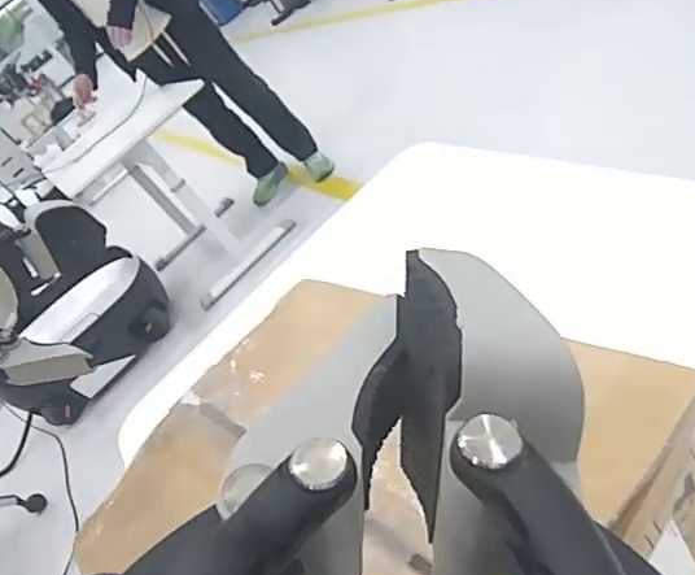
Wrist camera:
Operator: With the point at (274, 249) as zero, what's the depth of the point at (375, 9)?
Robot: The depth offset of the point at (375, 9) relative to the point at (274, 249) is 1.63 m.
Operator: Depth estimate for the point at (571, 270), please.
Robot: The estimated depth of the point at (571, 270) from the camera is 0.55 m.
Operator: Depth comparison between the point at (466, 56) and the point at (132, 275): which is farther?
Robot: Of the point at (466, 56) and the point at (132, 275), the more distant from the viewpoint is the point at (466, 56).
